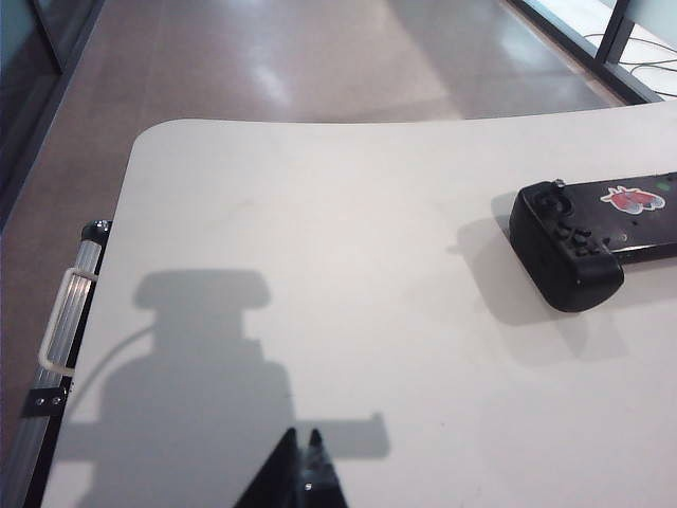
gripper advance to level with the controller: 24.7 centimetres
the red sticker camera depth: 39.2 centimetres
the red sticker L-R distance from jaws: 23.8 centimetres right
